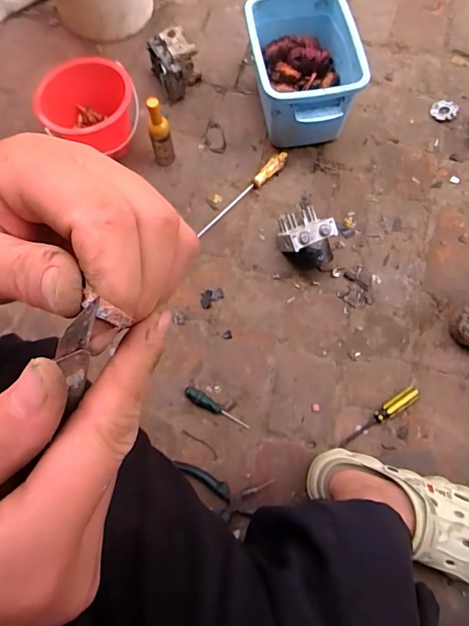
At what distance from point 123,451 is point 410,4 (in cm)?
127.8

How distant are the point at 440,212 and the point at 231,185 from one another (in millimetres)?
414

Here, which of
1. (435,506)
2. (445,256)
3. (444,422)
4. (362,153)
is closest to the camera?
(435,506)

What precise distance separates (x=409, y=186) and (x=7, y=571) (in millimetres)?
906

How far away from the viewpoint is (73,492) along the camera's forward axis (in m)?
0.122

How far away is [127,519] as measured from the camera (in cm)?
26.7

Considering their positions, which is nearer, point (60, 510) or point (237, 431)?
point (60, 510)

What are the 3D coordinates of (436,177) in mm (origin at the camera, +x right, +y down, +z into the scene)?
(404, -272, 861)

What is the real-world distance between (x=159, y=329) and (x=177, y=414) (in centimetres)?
60.8

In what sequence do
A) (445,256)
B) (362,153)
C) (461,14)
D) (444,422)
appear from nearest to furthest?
(444,422) < (445,256) < (362,153) < (461,14)

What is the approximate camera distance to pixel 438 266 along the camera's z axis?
796mm

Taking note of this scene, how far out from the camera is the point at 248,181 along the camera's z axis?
875 millimetres

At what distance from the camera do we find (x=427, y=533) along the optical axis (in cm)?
50.9

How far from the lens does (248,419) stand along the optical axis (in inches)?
28.59

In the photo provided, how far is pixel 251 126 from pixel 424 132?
1.200ft

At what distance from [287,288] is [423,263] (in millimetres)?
258

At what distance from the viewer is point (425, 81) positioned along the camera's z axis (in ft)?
3.109

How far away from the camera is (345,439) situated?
70.3 centimetres

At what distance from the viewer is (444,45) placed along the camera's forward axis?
975 millimetres

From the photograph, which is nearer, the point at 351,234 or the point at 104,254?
the point at 104,254

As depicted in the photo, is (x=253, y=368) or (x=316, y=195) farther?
(x=316, y=195)

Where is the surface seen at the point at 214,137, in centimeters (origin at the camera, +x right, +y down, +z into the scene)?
(-4.2, -37.5, 91.7)

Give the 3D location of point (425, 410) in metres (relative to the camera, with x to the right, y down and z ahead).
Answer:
(0.317, 0.161, 0.714)
